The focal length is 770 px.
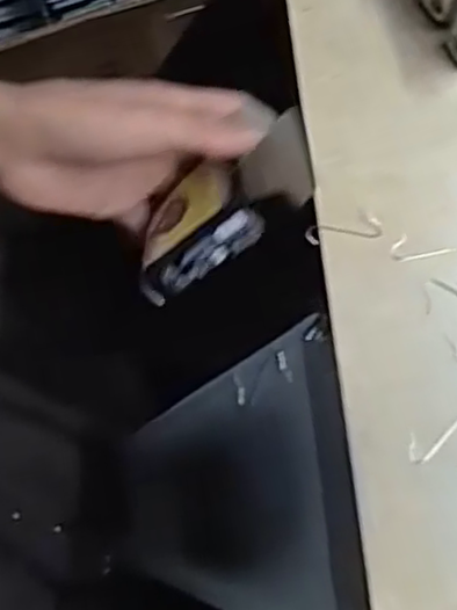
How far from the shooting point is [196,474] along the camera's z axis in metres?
0.447

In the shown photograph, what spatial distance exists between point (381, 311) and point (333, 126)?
95mm

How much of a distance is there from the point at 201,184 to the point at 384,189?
0.301 feet

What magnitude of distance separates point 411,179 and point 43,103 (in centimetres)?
18.5

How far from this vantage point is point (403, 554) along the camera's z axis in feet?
1.174

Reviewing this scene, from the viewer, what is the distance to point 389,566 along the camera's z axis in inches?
14.10

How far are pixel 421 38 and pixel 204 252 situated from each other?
0.567ft

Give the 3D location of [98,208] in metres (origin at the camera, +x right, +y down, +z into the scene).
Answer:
(-0.066, -0.049, 0.388)

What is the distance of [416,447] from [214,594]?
13.2 centimetres

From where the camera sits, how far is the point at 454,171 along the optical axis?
1.272 feet

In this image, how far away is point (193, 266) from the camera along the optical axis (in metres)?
0.361

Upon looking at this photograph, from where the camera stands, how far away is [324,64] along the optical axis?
0.395 m

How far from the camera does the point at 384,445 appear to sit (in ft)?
1.191

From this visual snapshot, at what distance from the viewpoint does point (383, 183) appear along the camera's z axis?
386 millimetres

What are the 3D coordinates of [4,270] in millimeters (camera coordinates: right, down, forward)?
(-313, -50, 1082)

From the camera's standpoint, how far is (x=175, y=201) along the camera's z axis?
386mm

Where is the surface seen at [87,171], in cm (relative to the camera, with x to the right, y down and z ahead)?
(-6.8, -6.4, 36.5)

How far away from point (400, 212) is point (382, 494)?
12.8cm
